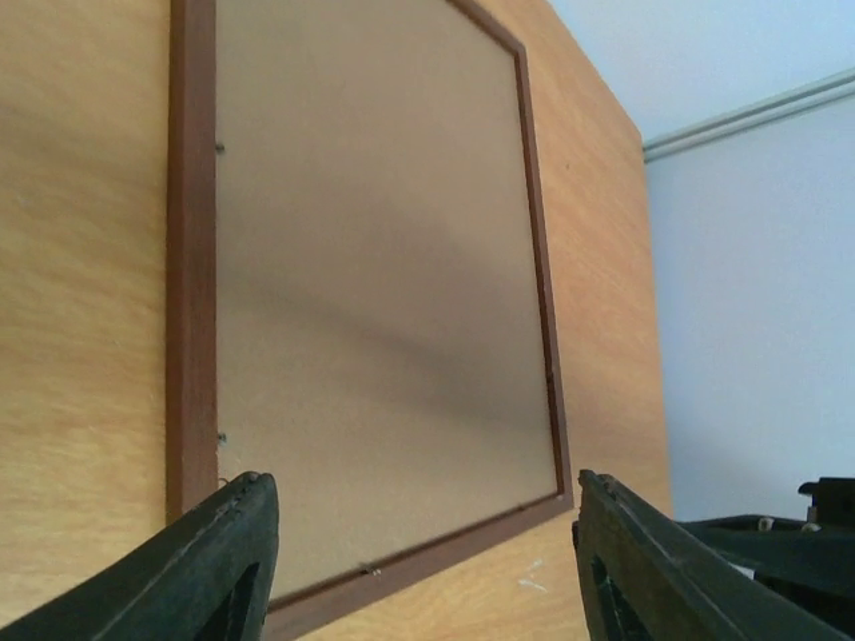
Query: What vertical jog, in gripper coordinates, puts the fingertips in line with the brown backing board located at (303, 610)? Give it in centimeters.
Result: down 15.7
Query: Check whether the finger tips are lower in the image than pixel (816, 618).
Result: no
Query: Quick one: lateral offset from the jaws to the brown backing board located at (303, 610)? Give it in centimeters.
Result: left 5.8
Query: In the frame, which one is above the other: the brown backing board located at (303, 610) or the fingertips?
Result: the fingertips
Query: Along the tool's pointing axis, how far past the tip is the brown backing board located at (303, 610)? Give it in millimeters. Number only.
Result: 86
